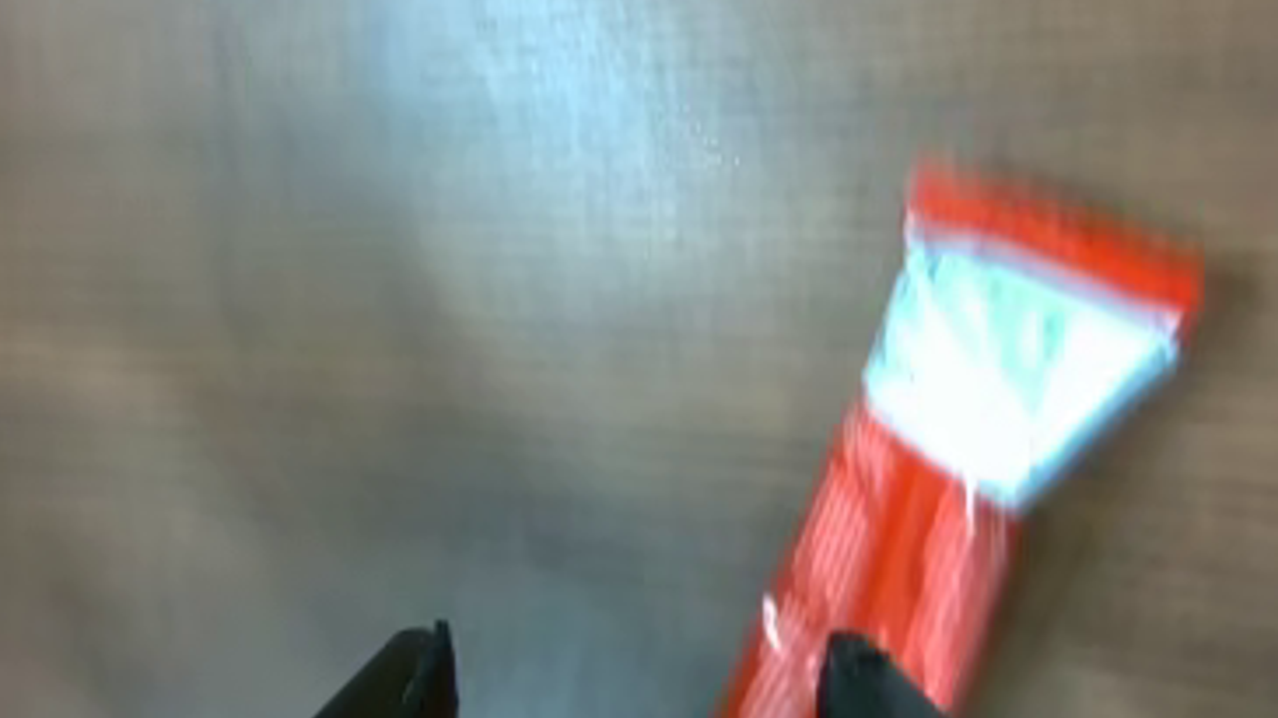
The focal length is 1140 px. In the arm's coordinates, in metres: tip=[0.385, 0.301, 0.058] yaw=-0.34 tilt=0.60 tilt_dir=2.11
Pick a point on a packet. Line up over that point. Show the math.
Packet: at (968, 481)
Going straight down, the gripper lands at: (845, 515)
Error right in the picture: about 0.015 m
Error up in the picture: about 0.005 m
Picture right, in the arm's axes = (cos(yaw), sin(yaw)) = (cos(-0.34), sin(-0.34)) = (0.943, -0.333)
Picture up, in the arm's axes = (-sin(yaw), cos(yaw)) = (0.333, 0.943)
Move = error right * picture right + error up * picture up = 0.015 * (0.943, -0.333) + 0.005 * (0.333, 0.943) = (0.016, 0.000) m
New position = tip + move = (0.385, 0.301) + (0.016, 0.000) = (0.401, 0.301) m
Length of the move = sqrt(0.016^2 + 0.000^2) = 0.016 m
Lined up before the move (within 0.02 m)? 0.016 < 0.02, so yes
